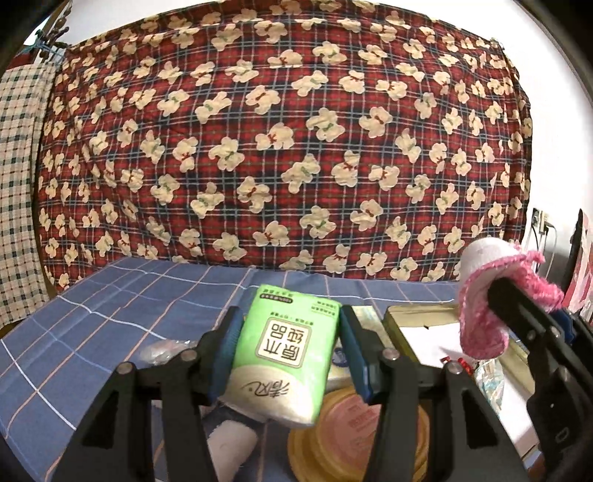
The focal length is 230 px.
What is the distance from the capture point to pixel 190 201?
1.478 feet

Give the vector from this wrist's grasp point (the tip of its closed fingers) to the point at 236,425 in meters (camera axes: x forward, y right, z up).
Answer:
(0.008, -0.043, -0.102)

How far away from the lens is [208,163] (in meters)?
0.417

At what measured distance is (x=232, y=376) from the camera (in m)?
0.088

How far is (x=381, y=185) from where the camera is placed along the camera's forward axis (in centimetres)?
44.6

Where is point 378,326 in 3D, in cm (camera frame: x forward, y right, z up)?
(24.5, 10.5, -8.7)

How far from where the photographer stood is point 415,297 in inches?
17.40

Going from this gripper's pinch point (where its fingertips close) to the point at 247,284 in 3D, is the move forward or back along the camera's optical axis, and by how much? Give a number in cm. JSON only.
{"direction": "forward", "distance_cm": 31.4}

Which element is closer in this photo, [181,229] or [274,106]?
[274,106]

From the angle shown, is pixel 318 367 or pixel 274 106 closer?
pixel 318 367

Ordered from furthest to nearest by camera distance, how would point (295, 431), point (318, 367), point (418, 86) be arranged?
point (418, 86) > point (295, 431) > point (318, 367)

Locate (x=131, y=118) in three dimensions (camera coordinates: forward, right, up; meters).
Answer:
(0.375, -0.383, 0.327)

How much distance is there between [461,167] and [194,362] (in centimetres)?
65.6

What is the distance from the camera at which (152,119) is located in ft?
1.242

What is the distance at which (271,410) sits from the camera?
80 millimetres

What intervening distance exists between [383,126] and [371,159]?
7.9 cm

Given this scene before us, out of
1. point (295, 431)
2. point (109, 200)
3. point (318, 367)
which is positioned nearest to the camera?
point (318, 367)

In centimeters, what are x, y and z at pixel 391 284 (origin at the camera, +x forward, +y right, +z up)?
(49.6, 23.9, -7.3)

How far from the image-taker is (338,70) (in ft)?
1.213

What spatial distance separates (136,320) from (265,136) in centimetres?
40.3

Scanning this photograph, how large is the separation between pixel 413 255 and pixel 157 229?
2.089 ft

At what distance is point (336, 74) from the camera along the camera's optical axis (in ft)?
1.218

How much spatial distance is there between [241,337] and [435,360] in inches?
11.10

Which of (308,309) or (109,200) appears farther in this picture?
(109,200)

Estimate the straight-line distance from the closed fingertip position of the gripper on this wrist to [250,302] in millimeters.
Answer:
261

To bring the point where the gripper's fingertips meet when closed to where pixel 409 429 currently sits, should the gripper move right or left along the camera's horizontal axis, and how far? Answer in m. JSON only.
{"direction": "right", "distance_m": 0.032}

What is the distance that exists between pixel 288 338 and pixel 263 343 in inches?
0.46
